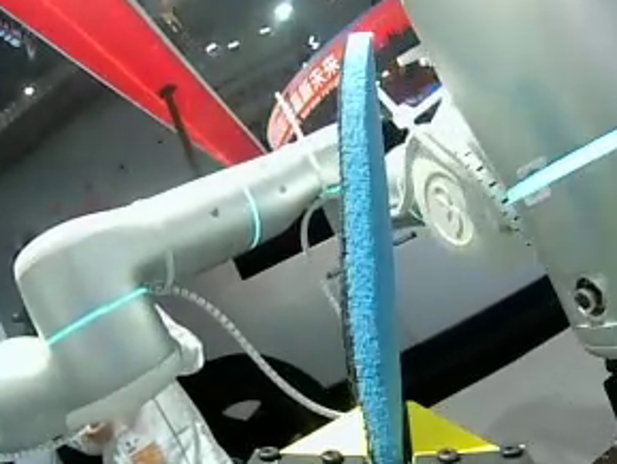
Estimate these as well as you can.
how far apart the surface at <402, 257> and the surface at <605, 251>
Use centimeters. 250.7 centimeters
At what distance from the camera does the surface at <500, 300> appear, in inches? 99.4 inches
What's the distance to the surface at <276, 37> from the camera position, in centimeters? 649.0 centimeters
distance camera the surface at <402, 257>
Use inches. 101.9 inches
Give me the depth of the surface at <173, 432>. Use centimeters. 121.1 centimeters
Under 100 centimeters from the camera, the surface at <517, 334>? no
